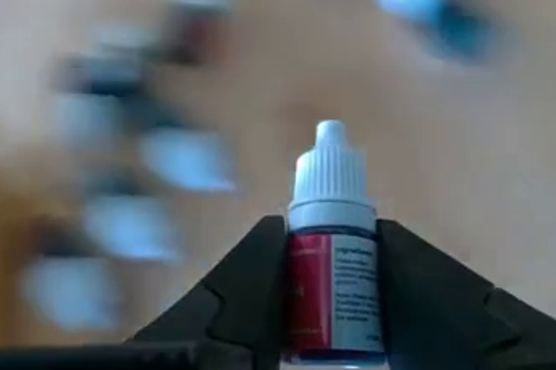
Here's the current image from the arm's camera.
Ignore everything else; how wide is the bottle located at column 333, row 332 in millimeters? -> roughly 15 millimetres
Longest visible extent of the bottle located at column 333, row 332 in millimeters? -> roughly 47 millimetres
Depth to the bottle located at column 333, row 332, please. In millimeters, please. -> roughly 84 millimetres
